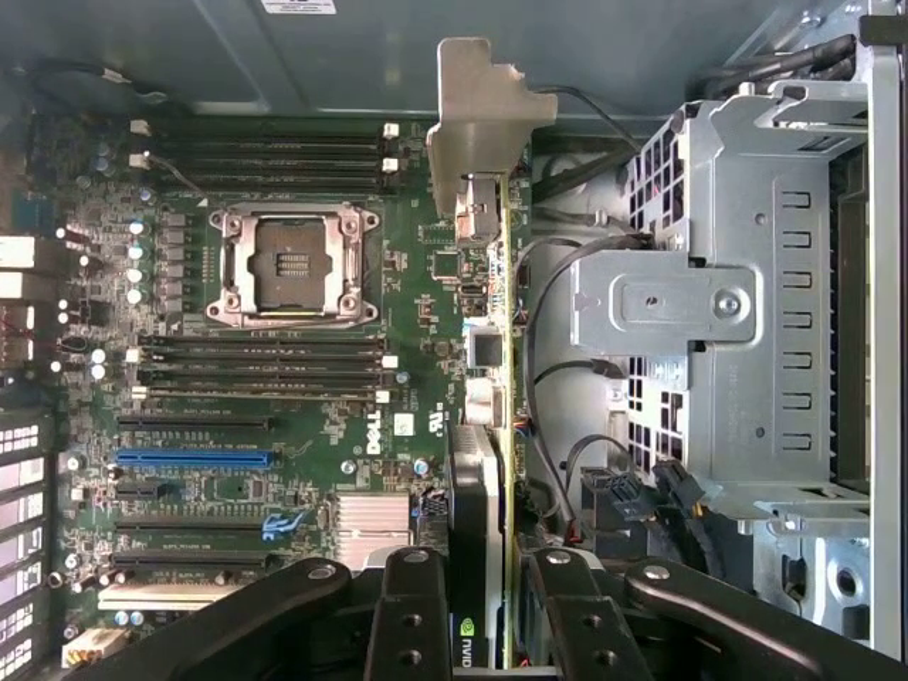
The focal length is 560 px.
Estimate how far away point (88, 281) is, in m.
0.335
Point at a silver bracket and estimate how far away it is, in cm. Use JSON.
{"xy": [639, 304], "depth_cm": 25.8}
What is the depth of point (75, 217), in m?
0.336
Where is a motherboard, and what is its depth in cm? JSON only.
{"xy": [278, 327], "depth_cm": 33.2}
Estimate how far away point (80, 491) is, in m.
0.331
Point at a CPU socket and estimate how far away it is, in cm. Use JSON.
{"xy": [291, 256], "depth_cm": 33.5}
